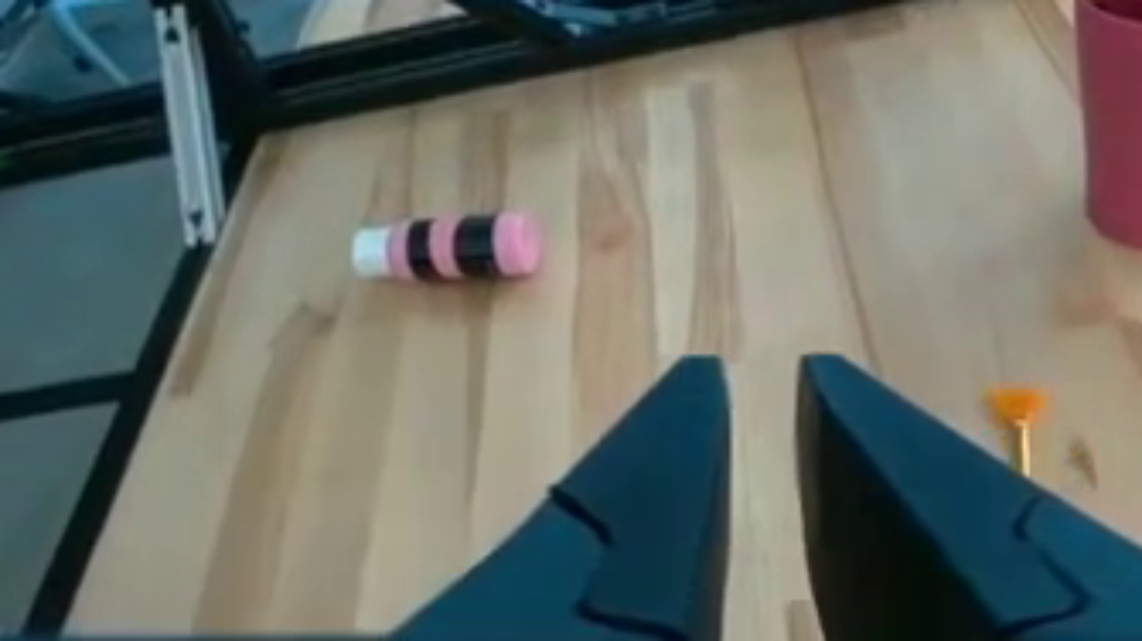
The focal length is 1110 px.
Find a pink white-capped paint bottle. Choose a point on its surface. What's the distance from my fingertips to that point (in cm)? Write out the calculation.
Where the fingertips would meet: pixel (782, 411), depth ~ 10.9 cm
Pink white-capped paint bottle: pixel (451, 247), depth ~ 58.8 cm
Forward = object depth - fingertip depth = 58.8 - 10.9 = 47.9 cm
Right of the fingertips ~ -12.9 cm
Down from the fingertips ~ -0.5 cm
Total distance = sqrt(forward**2 + right**2 + down**2) = sqrt(47.9**2 + (-12.9)**2 + (-0.5)**2) = 49.6 cm
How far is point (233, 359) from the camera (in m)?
0.60
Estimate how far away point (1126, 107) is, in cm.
47.5
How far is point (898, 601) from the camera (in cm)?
7.8
